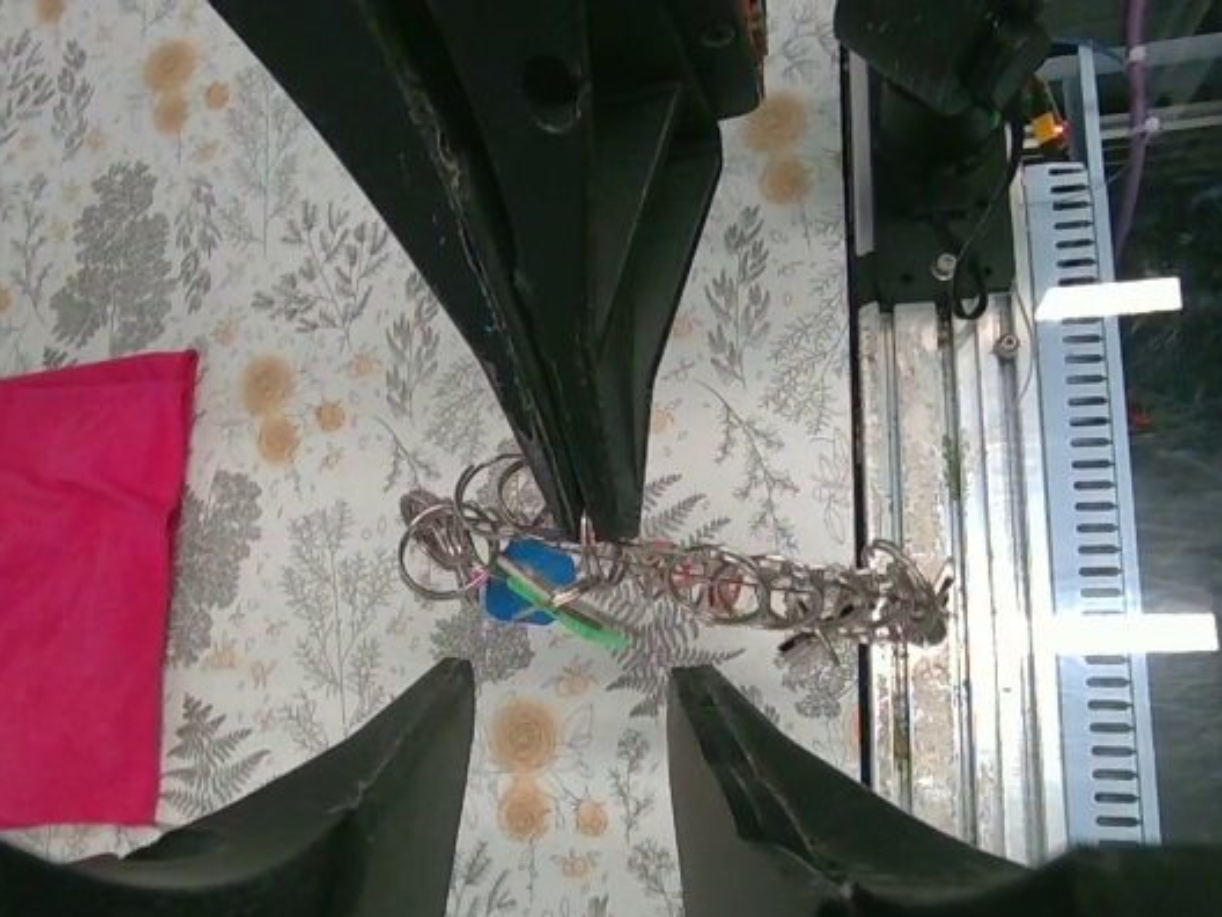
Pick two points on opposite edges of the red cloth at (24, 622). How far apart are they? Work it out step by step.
Actual size ≈ 30.3 cm
Opposite edges: (7, 824), (47, 374)
Apparent size = sqrt((47 - 7)^2 + (824 - 374)^2) = 452 px
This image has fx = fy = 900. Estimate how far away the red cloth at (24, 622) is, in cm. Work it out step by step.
Depth = focal length * actual size / apparent size = 900 * 30.3 / 452 = 60.3 cm
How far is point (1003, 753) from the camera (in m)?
0.441
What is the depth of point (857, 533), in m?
0.482
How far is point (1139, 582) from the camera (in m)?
0.439
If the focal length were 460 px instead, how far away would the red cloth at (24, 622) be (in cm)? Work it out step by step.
Depth = focal length * actual size / apparent size = 460 * 30.3 / 452 = 30.8 cm
